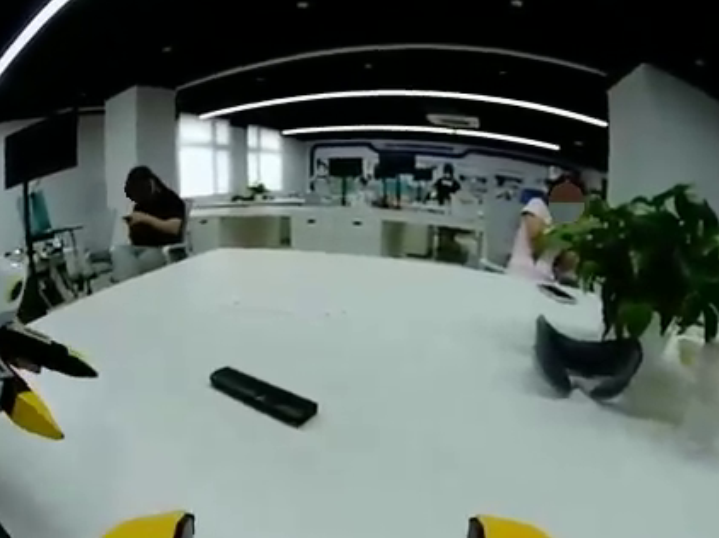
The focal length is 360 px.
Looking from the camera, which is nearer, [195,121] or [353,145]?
[195,121]

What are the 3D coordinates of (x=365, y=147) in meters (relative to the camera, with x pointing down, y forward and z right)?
(-1.920, 5.411, 0.120)

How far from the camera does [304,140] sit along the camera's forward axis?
5.639 meters

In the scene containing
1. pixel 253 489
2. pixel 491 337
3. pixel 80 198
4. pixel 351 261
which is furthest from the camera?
pixel 80 198

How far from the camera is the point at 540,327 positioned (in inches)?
17.68

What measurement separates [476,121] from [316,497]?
211.27 inches

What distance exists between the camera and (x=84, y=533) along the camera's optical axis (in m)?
0.162

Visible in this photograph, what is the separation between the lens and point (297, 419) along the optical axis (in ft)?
1.121

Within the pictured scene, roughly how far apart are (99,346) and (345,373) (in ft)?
1.394

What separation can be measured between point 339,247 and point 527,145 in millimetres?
3779

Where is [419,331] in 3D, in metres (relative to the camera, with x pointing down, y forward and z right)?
(0.105, 0.606, 0.105)

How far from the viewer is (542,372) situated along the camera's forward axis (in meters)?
0.432

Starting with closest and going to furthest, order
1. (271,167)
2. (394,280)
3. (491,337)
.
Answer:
(491,337) < (394,280) < (271,167)

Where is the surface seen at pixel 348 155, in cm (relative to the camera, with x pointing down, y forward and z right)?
(-178.1, 542.4, -14.3)

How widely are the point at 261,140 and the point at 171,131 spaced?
2149 millimetres

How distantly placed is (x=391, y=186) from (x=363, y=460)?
189.47 inches

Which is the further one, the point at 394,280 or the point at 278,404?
the point at 394,280

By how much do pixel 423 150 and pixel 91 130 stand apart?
4438 mm

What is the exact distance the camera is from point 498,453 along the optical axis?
0.310 metres

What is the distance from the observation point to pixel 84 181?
116.51 inches

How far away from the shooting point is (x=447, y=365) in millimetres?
491

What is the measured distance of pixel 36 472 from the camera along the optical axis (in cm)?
20.5

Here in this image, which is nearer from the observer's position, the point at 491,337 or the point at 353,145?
the point at 491,337
